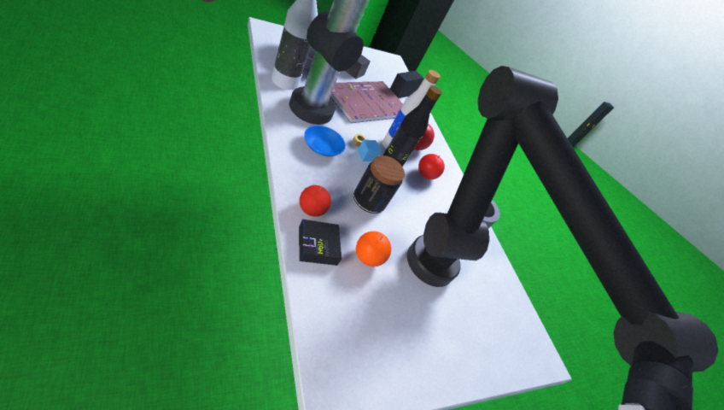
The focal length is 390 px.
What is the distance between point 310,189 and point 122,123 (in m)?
1.306

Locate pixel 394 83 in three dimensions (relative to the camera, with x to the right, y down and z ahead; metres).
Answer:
(0.104, -0.383, 1.220)

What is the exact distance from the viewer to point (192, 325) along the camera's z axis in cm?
123.7

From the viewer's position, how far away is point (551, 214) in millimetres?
2480

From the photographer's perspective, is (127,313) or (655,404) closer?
(655,404)

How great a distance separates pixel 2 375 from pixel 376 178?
42.59 inches

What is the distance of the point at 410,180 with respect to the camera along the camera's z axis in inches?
39.17

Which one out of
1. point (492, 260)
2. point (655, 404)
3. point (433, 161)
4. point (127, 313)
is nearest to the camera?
point (655, 404)

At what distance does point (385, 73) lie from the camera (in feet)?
4.339

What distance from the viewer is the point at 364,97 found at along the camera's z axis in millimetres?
1139

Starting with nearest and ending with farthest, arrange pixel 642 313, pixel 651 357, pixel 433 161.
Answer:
1. pixel 651 357
2. pixel 642 313
3. pixel 433 161

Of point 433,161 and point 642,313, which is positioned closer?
point 642,313

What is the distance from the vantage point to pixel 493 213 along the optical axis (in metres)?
0.964

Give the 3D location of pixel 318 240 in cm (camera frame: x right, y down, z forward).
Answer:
(-8.1, 6.7, 72.8)

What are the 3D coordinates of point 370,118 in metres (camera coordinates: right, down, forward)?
(0.023, -0.244, 1.090)

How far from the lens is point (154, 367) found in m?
1.126

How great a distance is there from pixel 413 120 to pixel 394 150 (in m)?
0.096

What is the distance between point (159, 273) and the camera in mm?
1302

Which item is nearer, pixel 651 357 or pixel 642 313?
pixel 651 357

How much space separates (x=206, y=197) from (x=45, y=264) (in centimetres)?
55.0

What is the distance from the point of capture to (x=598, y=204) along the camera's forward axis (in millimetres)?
584

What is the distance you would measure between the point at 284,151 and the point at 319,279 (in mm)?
330

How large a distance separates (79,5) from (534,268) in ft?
9.088
